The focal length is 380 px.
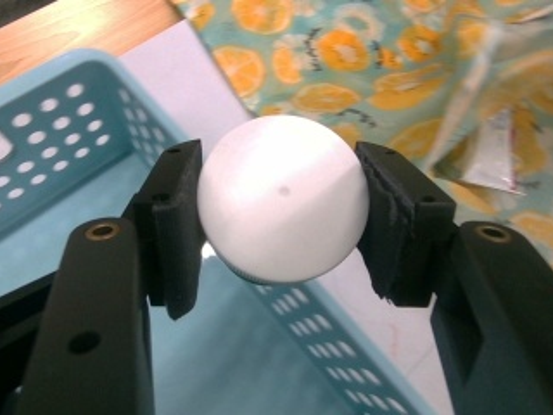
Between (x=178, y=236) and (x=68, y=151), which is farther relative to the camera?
(x=68, y=151)

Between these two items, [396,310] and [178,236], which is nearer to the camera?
[178,236]

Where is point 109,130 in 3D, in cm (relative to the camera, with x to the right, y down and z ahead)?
(-10.4, -4.8, 22.6)

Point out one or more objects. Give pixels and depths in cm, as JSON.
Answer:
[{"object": "smooth white ball", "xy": [282, 210], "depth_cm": 7.9}, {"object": "perforated light-blue basket", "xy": [25, 147], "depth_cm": 19.2}]

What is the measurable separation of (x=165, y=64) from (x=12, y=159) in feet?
0.457

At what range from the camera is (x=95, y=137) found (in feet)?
0.730

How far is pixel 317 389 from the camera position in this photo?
0.713 feet

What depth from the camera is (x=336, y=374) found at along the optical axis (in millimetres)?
198

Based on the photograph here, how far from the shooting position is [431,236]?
70 millimetres

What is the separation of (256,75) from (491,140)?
0.549 feet

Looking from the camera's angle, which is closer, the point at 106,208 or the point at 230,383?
the point at 230,383

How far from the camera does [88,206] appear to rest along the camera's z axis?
234mm

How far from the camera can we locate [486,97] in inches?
7.84

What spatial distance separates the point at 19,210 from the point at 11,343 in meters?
0.201

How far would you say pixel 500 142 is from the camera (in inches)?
9.94

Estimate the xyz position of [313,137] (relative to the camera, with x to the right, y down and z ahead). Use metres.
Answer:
(0.008, -0.016, 0.086)

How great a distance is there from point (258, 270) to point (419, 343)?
0.653 ft

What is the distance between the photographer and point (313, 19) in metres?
0.316
